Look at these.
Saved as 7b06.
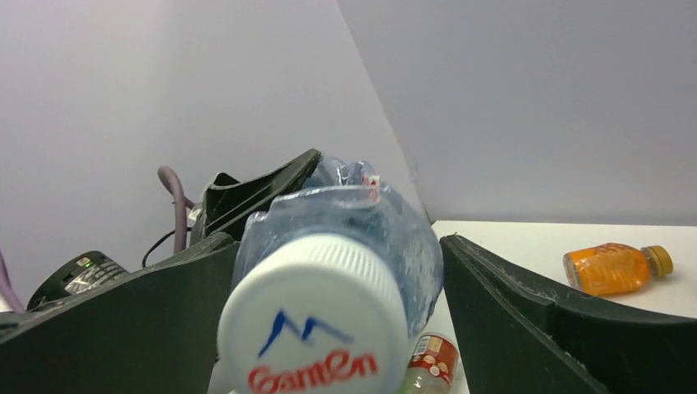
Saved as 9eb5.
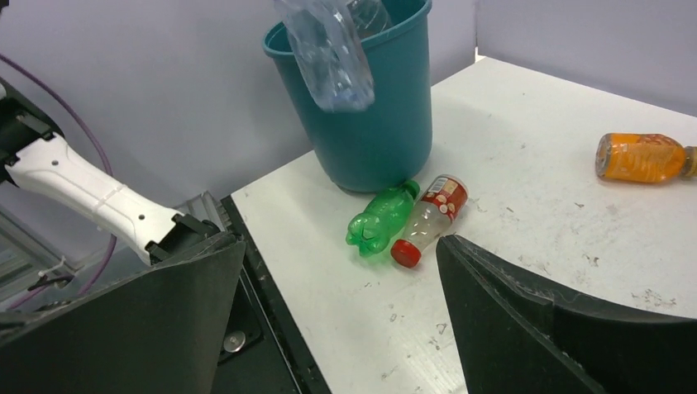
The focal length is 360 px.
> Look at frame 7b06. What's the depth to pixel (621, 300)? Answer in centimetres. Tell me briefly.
Looking through the camera, pixel (621, 300) is about 48.0 cm away.
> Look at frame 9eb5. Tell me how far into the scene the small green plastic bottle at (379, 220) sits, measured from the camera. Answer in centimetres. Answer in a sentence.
From where the picture was taken, the small green plastic bottle at (379, 220) is about 49.9 cm away.
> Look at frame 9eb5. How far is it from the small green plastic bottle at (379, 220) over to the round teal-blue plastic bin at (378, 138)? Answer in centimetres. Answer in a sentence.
The Euclidean distance from the small green plastic bottle at (379, 220) to the round teal-blue plastic bin at (378, 138) measures 11.7 cm.
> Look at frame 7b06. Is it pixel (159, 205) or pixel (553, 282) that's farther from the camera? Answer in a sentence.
Of pixel (159, 205) and pixel (553, 282), the more distant from the viewpoint is pixel (159, 205).
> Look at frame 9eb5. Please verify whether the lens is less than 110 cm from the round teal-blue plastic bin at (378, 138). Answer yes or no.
yes
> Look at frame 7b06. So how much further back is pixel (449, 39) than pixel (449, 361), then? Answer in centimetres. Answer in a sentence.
The additional distance from the camera to pixel (449, 39), beyond pixel (449, 361), is 25.2 cm.
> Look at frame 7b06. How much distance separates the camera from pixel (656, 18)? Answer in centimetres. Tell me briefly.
The range from the camera to pixel (656, 18) is 48.0 cm.
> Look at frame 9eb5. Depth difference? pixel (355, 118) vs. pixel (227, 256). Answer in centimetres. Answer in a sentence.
Measured from the camera, pixel (355, 118) sits behind pixel (227, 256) by 35.4 cm.
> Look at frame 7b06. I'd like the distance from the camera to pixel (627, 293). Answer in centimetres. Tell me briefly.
Pixel (627, 293) sits 48.4 cm from the camera.
